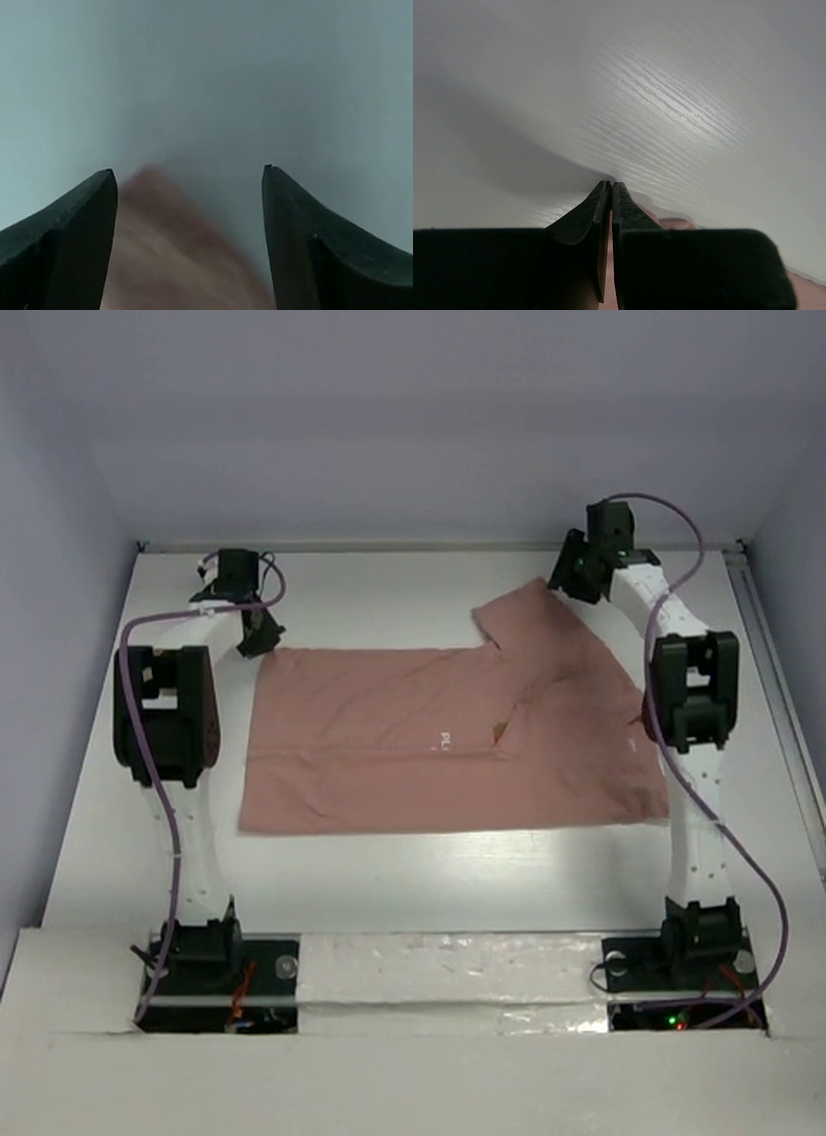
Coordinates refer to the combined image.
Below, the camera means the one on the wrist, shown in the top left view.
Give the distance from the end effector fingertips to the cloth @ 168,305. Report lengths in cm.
6
